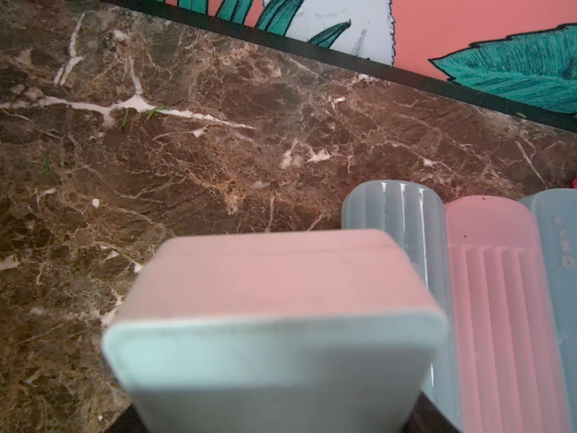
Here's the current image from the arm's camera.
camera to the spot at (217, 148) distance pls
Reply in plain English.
The distance between the lens and the spot at (217, 148) is 20.3cm.

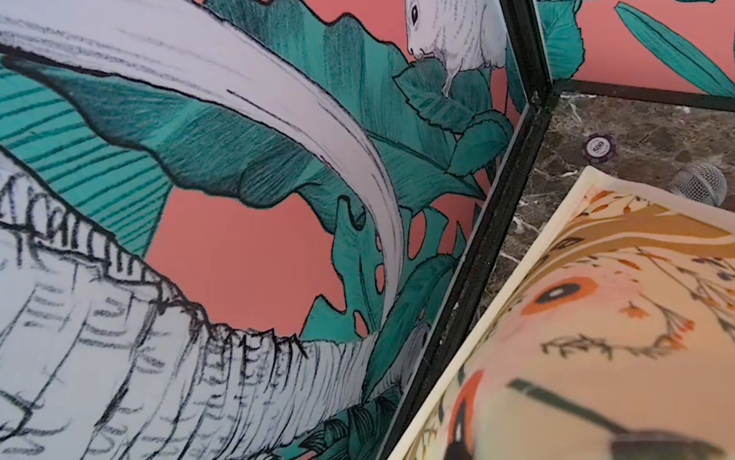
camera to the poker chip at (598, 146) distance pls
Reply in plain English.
The distance between the lens and the poker chip at (598, 146) is 52.5cm.

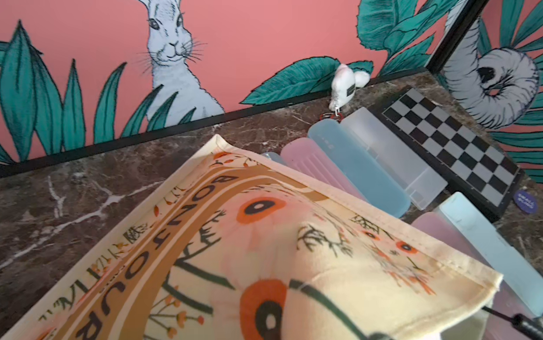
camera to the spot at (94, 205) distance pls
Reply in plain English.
The distance between the lens and the spot at (94, 205) is 43.4cm.

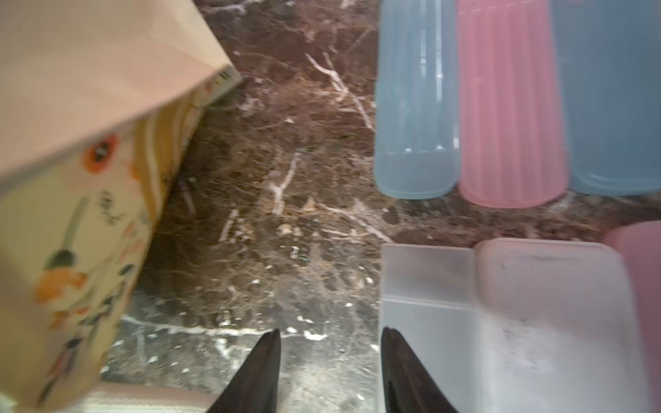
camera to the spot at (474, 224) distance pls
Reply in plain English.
The distance between the lens and the spot at (474, 224) is 21.0cm.

